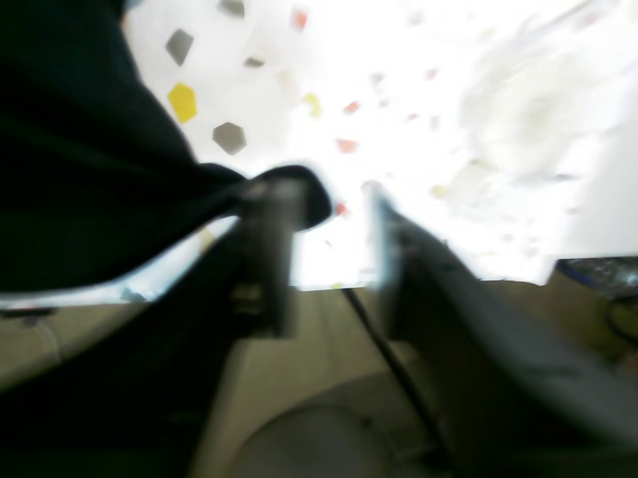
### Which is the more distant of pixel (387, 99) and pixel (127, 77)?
It would be pixel (387, 99).

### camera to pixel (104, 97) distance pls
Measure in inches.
It's roughly 5.3 inches from the lens.

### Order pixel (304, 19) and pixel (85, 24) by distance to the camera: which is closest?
That would be pixel (85, 24).

